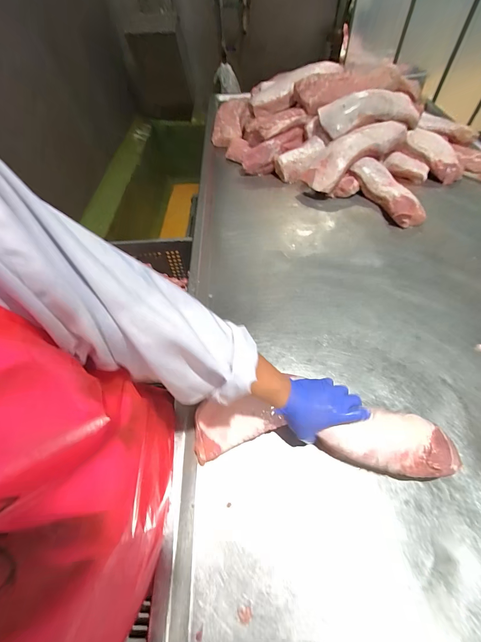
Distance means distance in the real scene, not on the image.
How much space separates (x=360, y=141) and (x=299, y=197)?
263 millimetres

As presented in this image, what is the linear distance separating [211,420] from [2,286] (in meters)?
0.39

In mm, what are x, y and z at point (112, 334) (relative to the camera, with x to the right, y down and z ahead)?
(-120, 12, 257)

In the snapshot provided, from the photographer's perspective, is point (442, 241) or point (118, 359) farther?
point (442, 241)

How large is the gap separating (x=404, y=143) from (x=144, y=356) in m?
1.29

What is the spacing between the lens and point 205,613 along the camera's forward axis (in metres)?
0.38

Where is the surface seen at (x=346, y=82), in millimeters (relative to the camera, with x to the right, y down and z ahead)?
(405, -909, 1049)

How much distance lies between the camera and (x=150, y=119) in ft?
6.92

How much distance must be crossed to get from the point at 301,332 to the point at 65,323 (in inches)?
20.31

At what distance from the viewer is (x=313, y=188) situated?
0.95m

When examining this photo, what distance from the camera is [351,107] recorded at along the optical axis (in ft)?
3.25

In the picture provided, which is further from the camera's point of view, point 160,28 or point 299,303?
point 160,28

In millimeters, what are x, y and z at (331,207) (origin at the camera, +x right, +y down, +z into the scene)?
(315, -393, 956)

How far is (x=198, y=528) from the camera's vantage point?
439mm

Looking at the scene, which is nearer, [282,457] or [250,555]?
[250,555]

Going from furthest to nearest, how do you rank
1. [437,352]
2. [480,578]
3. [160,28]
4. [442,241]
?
[160,28]
[442,241]
[437,352]
[480,578]

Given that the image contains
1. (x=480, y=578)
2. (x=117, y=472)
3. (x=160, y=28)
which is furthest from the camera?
(x=160, y=28)

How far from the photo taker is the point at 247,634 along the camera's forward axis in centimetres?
37.0

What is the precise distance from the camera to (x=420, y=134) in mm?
1057

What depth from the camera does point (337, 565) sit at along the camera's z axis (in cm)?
41.4

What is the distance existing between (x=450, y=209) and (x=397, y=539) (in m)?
1.06

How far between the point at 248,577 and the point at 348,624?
141 millimetres

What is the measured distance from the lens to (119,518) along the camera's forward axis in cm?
26.1
